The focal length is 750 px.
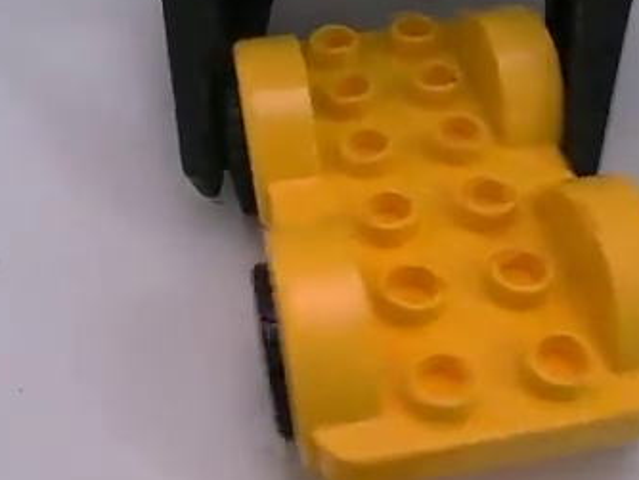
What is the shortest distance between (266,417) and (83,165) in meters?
0.074

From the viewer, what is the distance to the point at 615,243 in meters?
0.103

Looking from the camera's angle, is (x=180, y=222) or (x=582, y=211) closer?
(x=582, y=211)

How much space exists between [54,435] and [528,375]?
7.8 centimetres

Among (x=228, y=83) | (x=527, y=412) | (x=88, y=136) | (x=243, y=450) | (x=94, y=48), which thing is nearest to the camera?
(x=527, y=412)

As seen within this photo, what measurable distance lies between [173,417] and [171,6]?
7.1cm

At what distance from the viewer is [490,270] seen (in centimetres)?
11.1

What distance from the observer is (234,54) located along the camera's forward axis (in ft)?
0.445

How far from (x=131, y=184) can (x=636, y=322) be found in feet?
0.345

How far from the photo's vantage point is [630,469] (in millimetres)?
116

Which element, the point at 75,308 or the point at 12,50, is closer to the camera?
the point at 75,308

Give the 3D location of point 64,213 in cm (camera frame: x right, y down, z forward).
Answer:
(-5.2, -0.5, 15.6)

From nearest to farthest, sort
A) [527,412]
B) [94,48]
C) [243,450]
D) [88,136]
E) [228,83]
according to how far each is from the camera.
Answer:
[527,412]
[243,450]
[228,83]
[88,136]
[94,48]

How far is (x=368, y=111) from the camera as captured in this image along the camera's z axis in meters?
0.141

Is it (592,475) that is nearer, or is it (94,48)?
(592,475)

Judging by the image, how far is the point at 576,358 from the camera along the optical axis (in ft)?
0.337

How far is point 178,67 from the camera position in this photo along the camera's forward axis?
0.455 feet

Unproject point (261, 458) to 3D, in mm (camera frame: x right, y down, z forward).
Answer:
(-10, 36, 120)

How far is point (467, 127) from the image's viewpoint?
0.136m

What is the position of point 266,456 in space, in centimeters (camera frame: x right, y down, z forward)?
(-0.9, 3.6, 12.0)

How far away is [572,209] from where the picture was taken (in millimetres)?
110
